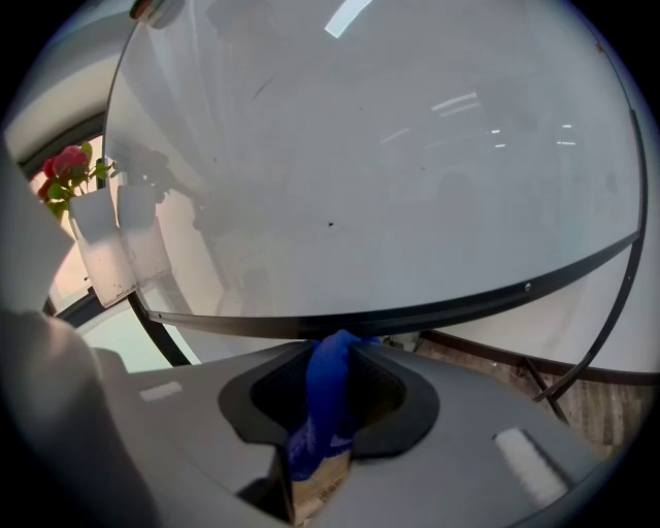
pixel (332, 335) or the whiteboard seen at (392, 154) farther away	Pixel (332, 335).
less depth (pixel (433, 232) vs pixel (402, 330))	Pixel (433, 232).
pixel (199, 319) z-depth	0.120 m.
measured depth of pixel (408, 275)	0.075 m.
